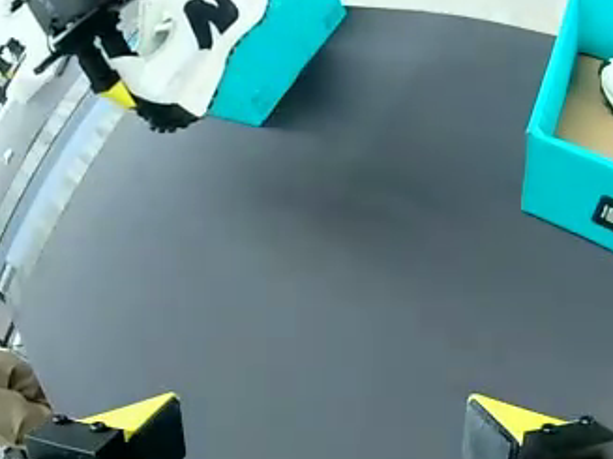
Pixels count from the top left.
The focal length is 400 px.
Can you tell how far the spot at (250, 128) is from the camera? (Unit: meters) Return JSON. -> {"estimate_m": 0.650}
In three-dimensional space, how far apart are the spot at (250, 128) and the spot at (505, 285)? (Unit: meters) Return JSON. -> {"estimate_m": 0.470}
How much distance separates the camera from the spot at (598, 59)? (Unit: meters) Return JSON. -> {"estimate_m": 0.422}
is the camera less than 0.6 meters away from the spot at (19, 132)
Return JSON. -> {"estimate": false}
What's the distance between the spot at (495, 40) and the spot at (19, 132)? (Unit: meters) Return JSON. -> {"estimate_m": 1.881}
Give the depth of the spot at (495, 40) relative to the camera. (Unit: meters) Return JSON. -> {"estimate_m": 0.519}
